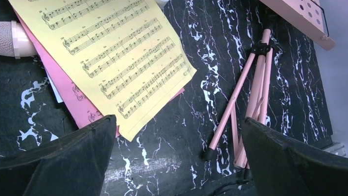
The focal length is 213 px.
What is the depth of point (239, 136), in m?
0.49
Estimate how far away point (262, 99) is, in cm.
45.3
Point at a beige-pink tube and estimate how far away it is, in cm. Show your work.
Position in the image: (2, 39)
Edges: (8, 21), (10, 56)
Apparent size = √((10 - 8)² + (56 - 21)²) = 35 px
True size ≈ 4.4 cm
Distance = focal length · true size / apparent size = 213 · 4.4 / 35 = 26.8 cm
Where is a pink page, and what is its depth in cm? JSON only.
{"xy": [75, 102], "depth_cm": 30.0}
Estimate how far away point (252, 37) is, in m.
0.58
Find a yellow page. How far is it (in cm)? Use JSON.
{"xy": [104, 43], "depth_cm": 33.5}
